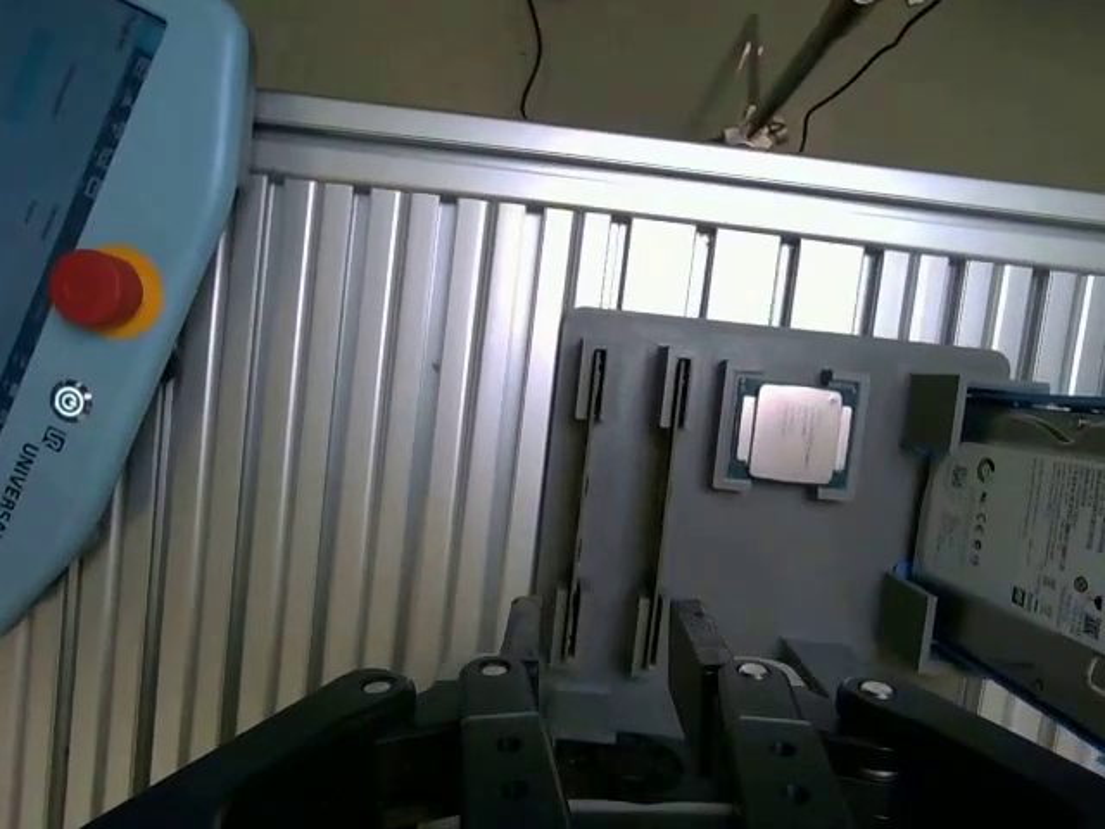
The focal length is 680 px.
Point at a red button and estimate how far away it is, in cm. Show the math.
Pixel: (94, 285)
Edge pixels: (96, 251), (96, 327)
Size in the image = 327 − 251 = 76 px
Real size ≈ 2.8 cm
Depth = focal length × real size / size in the image = 680 × 2.8 / 76 = 25.1 cm
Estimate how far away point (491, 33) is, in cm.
112.1
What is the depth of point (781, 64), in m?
1.13
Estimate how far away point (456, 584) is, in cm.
32.4
